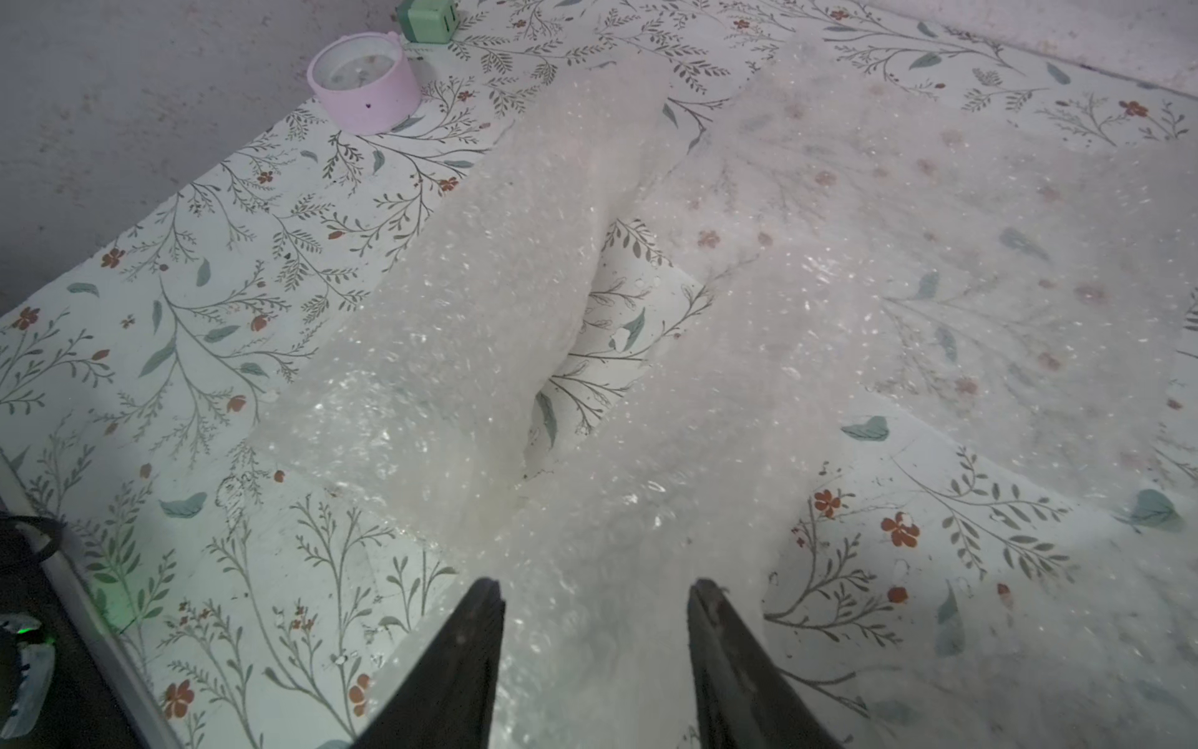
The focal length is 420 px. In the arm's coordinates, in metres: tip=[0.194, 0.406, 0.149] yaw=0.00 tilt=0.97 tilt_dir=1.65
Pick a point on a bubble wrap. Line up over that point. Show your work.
Bubble wrap: pixel (401, 419)
Spot straight below the gripper: (623, 612)
Gap right in the image ~ -0.079 m
Gap up in the image ~ 0.058 m
Image right, in the arm's axes = (cos(yaw), sin(yaw)) = (cos(0.00), sin(0.00)) = (1.000, 0.000)
Image up, in the arm's axes = (-sin(yaw), cos(yaw)) = (0.000, 1.000)
Move = gap right * image right + gap up * image up = -0.079 * (1.000, 0.000) + 0.058 * (0.000, 1.000) = (-0.079, 0.058) m
Goal = tip + move = (0.194, 0.406) + (-0.079, 0.058) = (0.115, 0.464) m
Distance to move = sqrt((-0.079)**2 + 0.058**2) = 0.098 m
Lined up to begin with (within 0.02 m)? 0.098 >= 0.02, so no
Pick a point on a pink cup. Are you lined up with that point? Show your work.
Pink cup: pixel (364, 84)
Spot straight below the gripper: (623, 612)
Gap right in the image ~ -0.219 m
Gap up in the image ~ 0.378 m
Image right, in the arm's axes = (cos(yaw), sin(yaw)) = (cos(0.00), sin(0.00)) = (1.000, 0.000)
Image up, in the arm's axes = (-sin(yaw), cos(yaw)) = (0.000, 1.000)
Move = gap right * image right + gap up * image up = -0.219 * (1.000, 0.000) + 0.378 * (0.000, 1.000) = (-0.219, 0.378) m
Goal = tip + move = (0.194, 0.406) + (-0.219, 0.378) = (-0.025, 0.784) m
Distance to move = sqrt((-0.219)**2 + 0.378**2) = 0.437 m
Lined up (within 0.02 m)? 0.437 >= 0.02, so no
